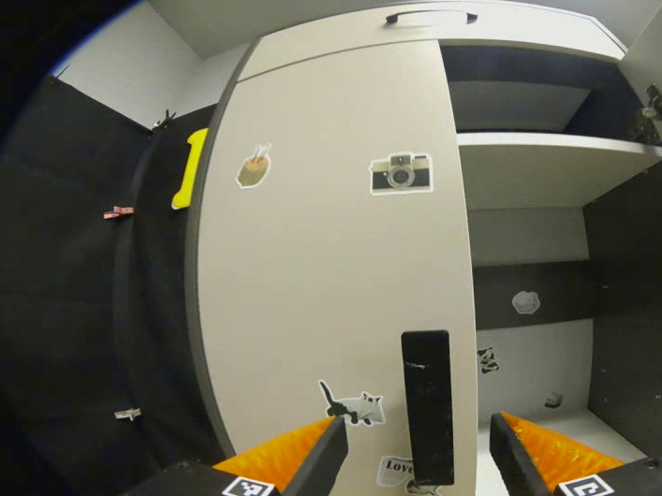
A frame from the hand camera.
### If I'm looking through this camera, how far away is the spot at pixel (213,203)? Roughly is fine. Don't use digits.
twenty-nine centimetres

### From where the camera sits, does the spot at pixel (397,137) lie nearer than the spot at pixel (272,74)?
yes

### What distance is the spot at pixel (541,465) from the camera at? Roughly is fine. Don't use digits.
six centimetres

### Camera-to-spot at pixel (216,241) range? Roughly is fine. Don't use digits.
twenty-eight centimetres

